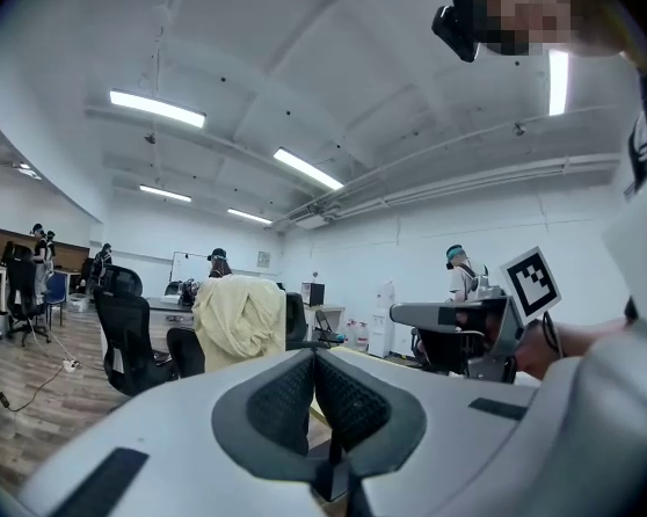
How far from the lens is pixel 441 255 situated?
3017 millimetres

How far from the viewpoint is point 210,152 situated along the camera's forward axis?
9.870ft

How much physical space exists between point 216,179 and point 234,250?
2493 millimetres

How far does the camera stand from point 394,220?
3.80 meters

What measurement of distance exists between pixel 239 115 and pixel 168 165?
2.46 metres

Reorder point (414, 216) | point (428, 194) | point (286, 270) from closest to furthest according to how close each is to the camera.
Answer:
point (428, 194) → point (414, 216) → point (286, 270)

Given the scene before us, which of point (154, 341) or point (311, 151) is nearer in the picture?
point (154, 341)

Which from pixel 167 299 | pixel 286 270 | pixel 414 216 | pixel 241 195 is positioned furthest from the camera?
pixel 286 270

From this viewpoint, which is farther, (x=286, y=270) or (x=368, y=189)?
(x=286, y=270)

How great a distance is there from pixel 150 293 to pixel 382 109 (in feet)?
23.01

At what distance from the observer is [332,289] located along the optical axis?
15.630 ft

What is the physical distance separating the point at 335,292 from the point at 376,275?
1.27 meters

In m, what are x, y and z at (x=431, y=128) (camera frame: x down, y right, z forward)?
(-2.368, 2.007, 2.511)

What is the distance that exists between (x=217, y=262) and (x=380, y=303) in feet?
10.16

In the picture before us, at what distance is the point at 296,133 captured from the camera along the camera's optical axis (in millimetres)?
2864

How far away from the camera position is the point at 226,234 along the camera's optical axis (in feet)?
17.60

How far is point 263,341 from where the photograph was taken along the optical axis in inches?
14.07

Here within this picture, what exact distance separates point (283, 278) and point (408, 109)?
6106 millimetres

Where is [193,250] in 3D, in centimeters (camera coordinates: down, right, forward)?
(-24.5, -402.2, 460.0)

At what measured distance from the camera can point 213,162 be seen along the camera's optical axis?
10.953 ft

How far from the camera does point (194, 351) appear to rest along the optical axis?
1.459 feet

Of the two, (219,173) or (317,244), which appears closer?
(219,173)

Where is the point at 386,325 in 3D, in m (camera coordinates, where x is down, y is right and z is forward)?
(1.301, 1.248, 3.233)
